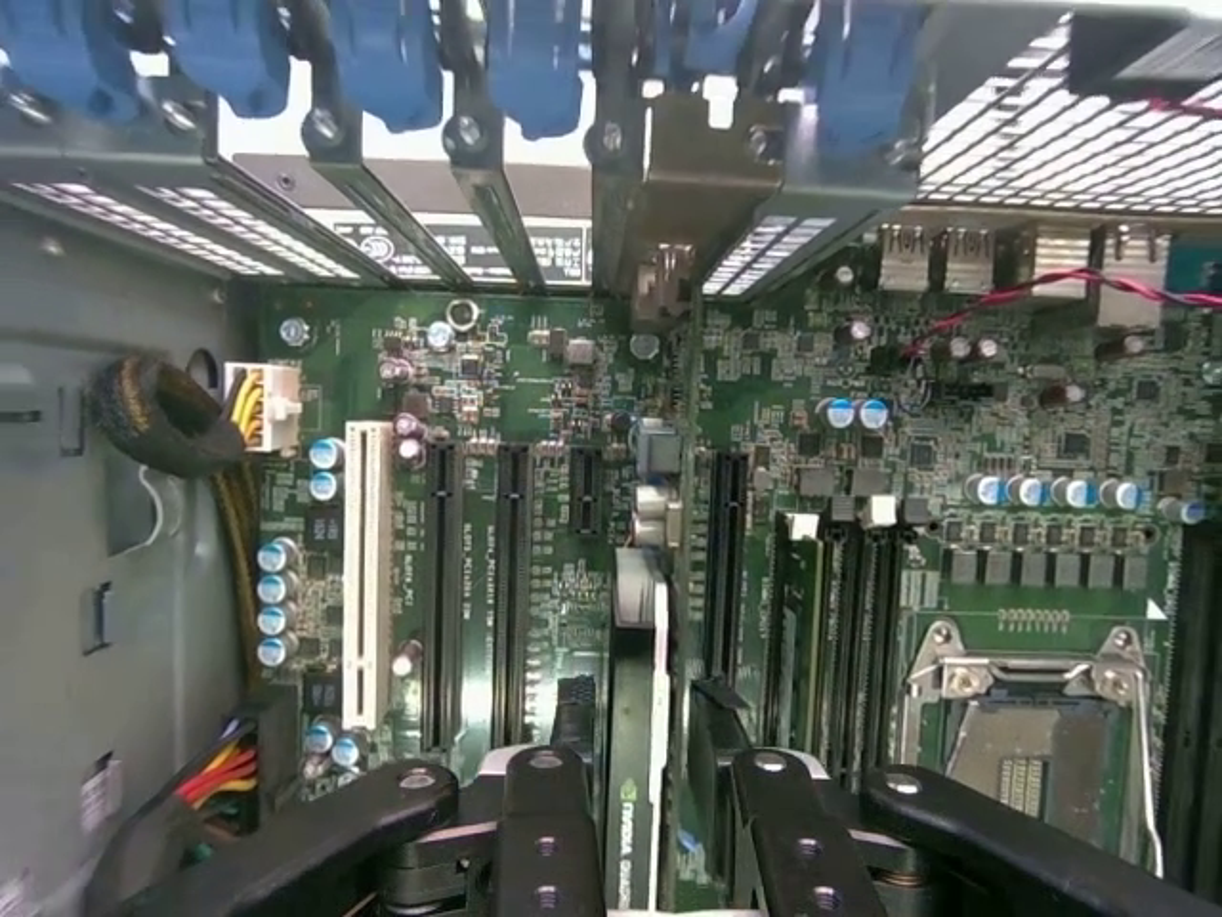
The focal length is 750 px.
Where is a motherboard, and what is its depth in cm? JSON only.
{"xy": [913, 545], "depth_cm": 22.2}
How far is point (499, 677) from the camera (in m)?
0.221
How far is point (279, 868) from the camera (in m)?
0.079
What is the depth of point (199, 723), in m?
0.201
